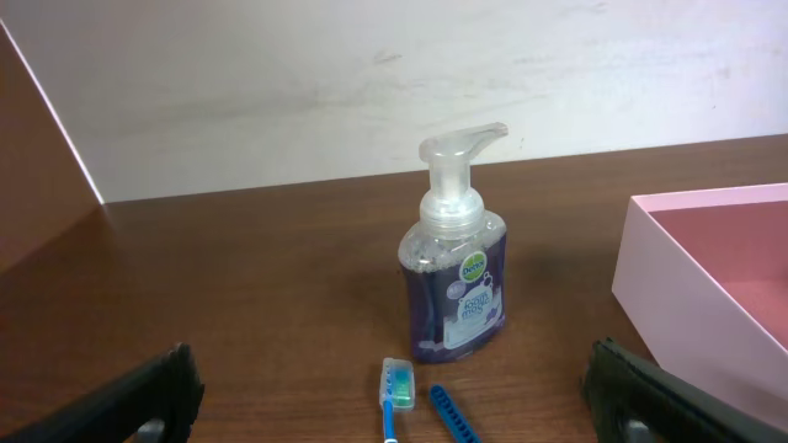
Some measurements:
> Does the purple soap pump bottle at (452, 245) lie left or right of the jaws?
right
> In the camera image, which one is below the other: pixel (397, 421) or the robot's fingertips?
pixel (397, 421)
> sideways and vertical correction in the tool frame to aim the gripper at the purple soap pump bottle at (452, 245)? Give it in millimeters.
right by 37 / down by 53
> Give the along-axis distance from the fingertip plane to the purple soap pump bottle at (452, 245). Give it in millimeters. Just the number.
152
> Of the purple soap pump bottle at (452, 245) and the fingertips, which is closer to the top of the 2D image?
the purple soap pump bottle at (452, 245)
